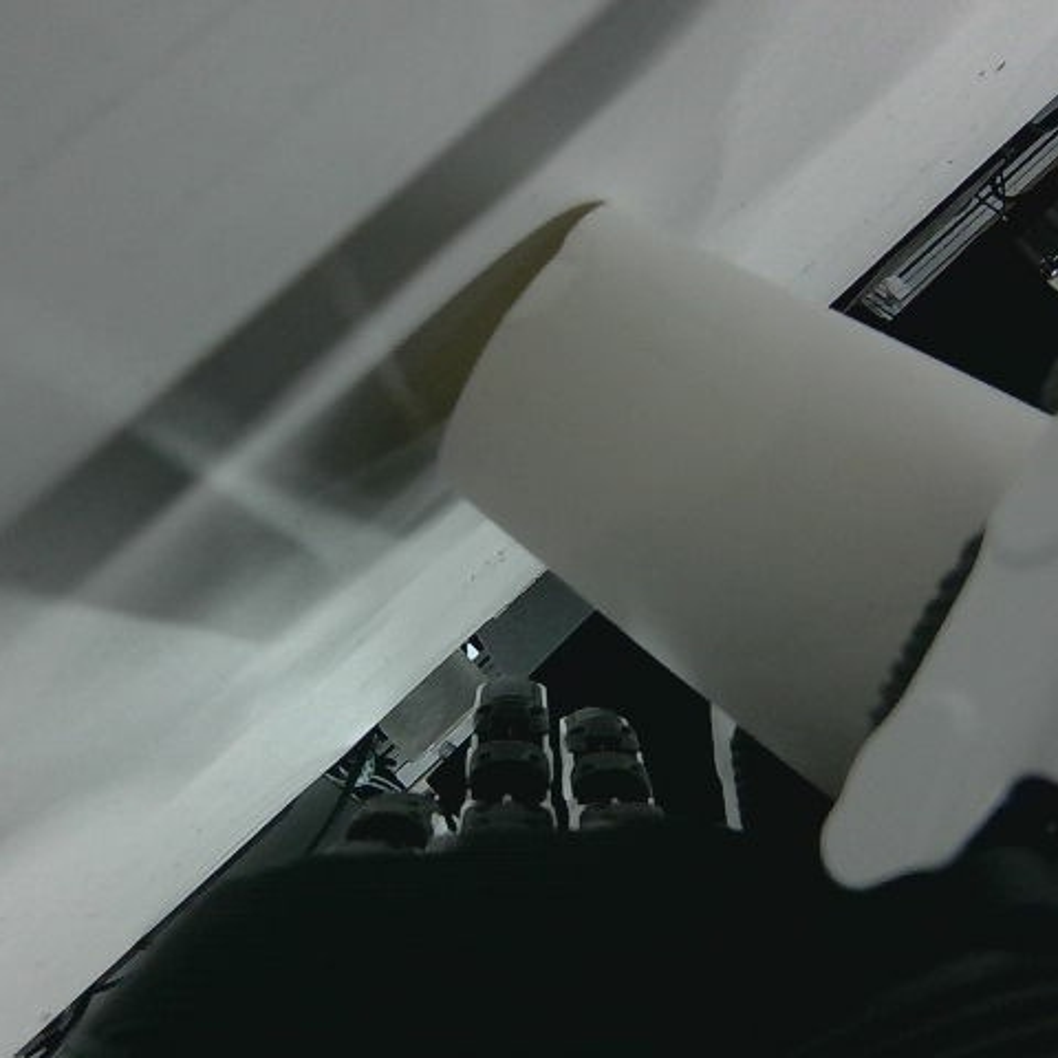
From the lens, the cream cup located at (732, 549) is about 12.4 centimetres away.
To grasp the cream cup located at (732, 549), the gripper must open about 6.7 centimetres.
